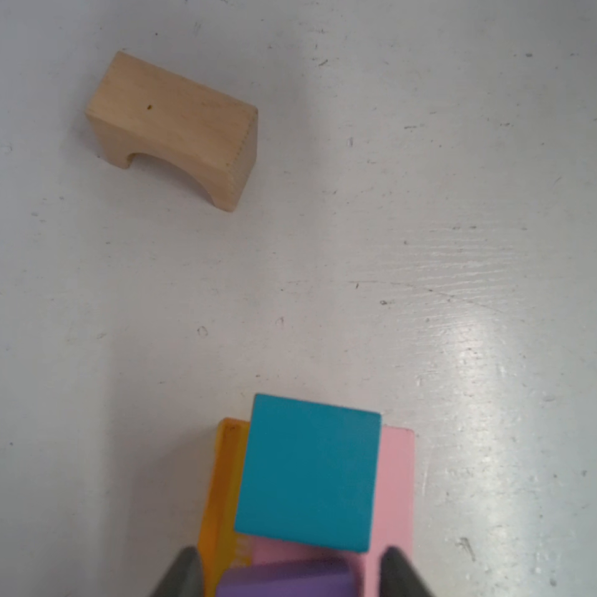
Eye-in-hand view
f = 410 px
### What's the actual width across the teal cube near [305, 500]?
2.9 cm

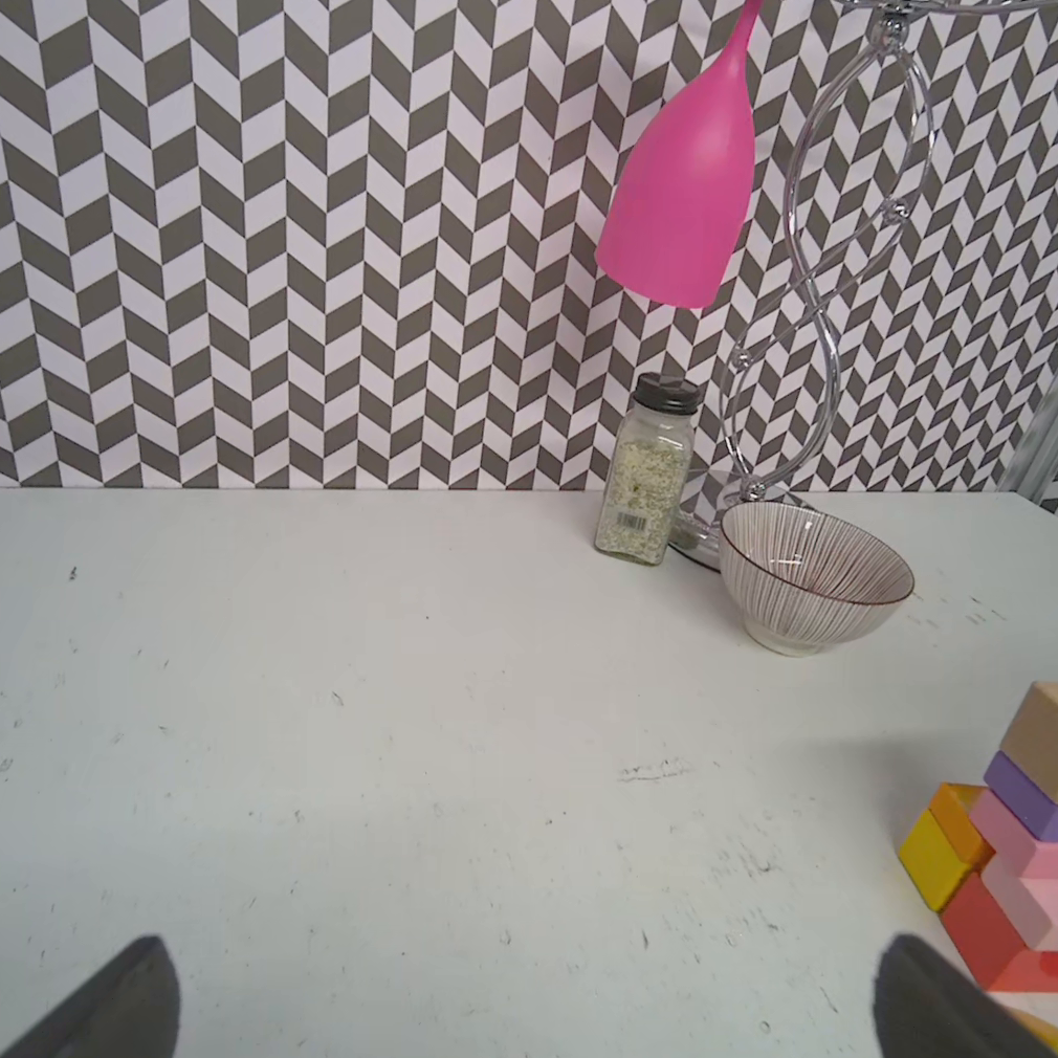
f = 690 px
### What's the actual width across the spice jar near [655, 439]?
5.0 cm

